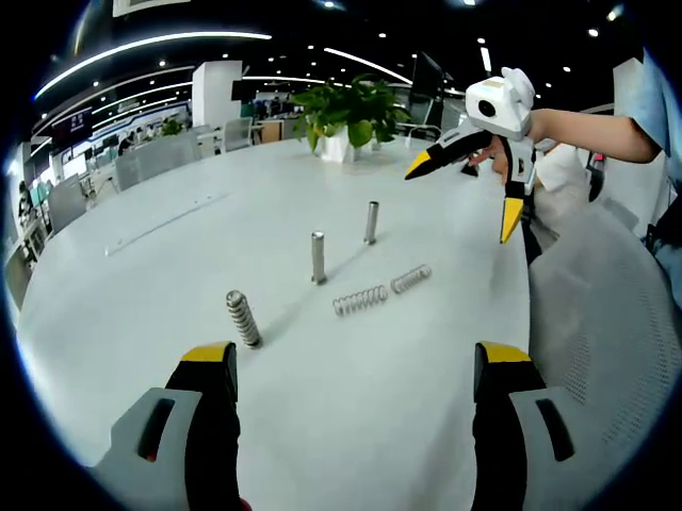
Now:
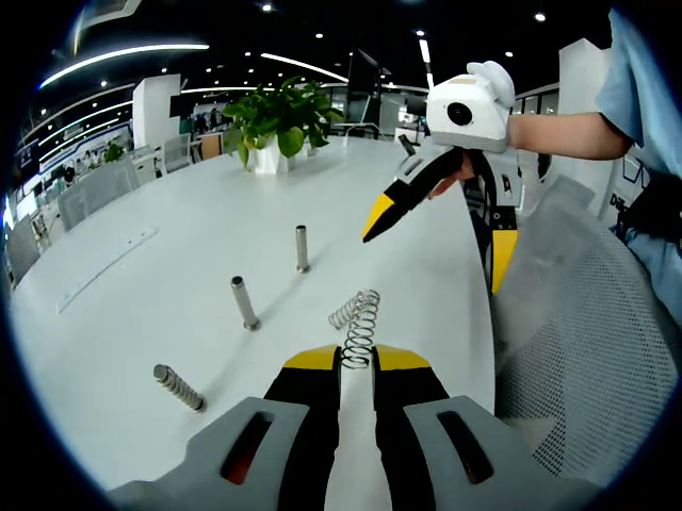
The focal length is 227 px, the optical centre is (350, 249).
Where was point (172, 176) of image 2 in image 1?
[235, 153]
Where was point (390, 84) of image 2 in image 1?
[452, 90]
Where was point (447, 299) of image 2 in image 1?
[494, 286]
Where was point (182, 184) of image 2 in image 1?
[249, 160]
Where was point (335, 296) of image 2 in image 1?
[397, 267]
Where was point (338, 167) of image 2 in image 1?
[400, 164]
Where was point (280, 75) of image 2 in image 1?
[343, 70]
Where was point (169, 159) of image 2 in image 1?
[229, 139]
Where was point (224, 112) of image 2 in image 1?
[292, 100]
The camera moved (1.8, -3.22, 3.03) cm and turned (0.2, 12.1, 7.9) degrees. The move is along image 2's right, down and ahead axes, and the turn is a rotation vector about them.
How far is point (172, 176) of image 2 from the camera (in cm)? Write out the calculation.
Same point in image 1: (235, 153)
Lens distortion: too large to triangulate
Depth by eye ≈ 72.0 cm
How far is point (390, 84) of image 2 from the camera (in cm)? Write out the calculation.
Same point in image 1: (452, 90)
Lens distortion: too large to triangulate
Depth by eye ≈ 461.2 cm
